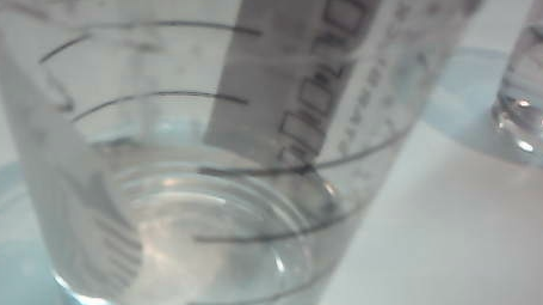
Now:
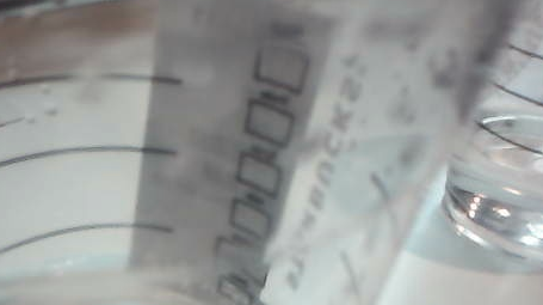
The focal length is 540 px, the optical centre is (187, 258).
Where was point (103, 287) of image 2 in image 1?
[187, 142]
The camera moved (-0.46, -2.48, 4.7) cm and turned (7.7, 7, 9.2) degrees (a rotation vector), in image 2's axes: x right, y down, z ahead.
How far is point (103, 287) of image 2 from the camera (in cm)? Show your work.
Same point in image 1: (187, 142)
Lens distortion: small
With the camera's turn undone = (187, 142) rotated by (-7.7, -7, -9.2) degrees = (109, 222)
Disparity in y = 222 - 287 = -65 px
Pixels from centre = 222 - 258 = -36 px
Depth = (focal length · move down - pixels from centre · move ahead) / disparity = (540 · (-2.48) - (-36) · 4.7) / (-65) = (-1339.2 - (-169.2)) / (-65) = -1170 / (-65) = 18.0 cm
